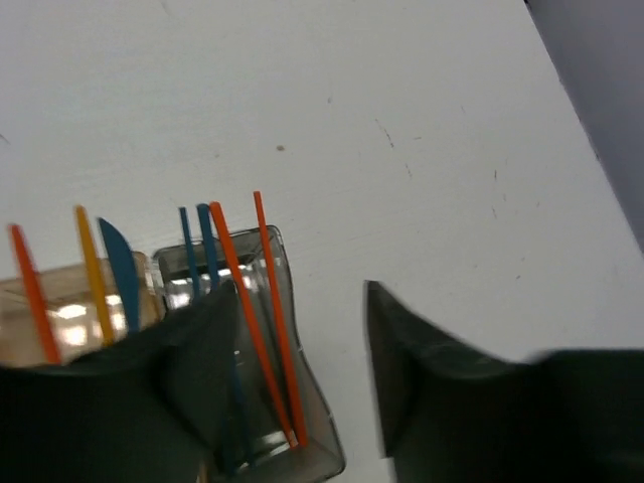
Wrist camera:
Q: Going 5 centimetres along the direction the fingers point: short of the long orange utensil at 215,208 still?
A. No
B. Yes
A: B
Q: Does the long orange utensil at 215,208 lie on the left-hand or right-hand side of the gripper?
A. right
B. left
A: B
